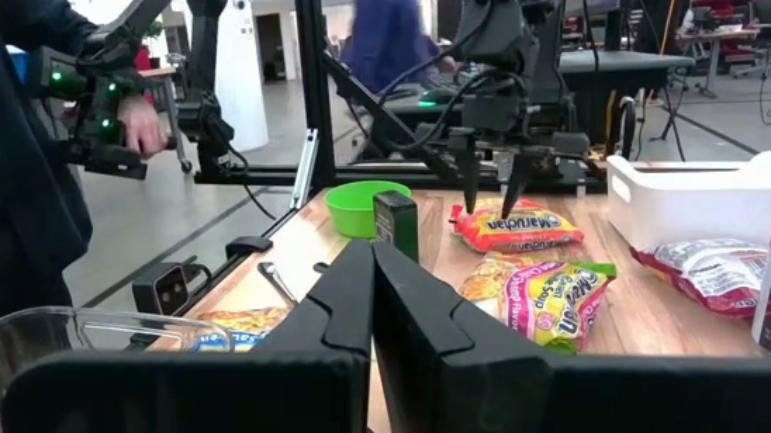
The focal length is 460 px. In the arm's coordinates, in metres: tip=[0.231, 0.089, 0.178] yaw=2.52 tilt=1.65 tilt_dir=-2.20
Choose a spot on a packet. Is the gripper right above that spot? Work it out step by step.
Packet: at (249, 325)
Going straight down, the gripper lands: below the image
Offset right in the image ≈ -0.088 m
Offset up in the image ≈ 0.220 m
Image right, in the arm's axes = (cos(yaw), sin(yaw)) = (cos(2.52), sin(2.52)) = (-0.813, 0.582)
Image up, in the arm's axes = (-sin(yaw), cos(yaw)) = (-0.582, -0.813)
Move = offset right × image right + offset up × image up = -0.088 × (-0.813, 0.582) + 0.220 × (-0.582, -0.813) = (-0.056, -0.230) m
Target = tip + move = (0.231, 0.089) + (-0.056, -0.230) = (0.175, -0.141) m
Length of the move = √((-0.056)² + (-0.230)²) = 0.237 m
Lined up (within 0.02 m)? 0.237 ≥ 0.02, so no
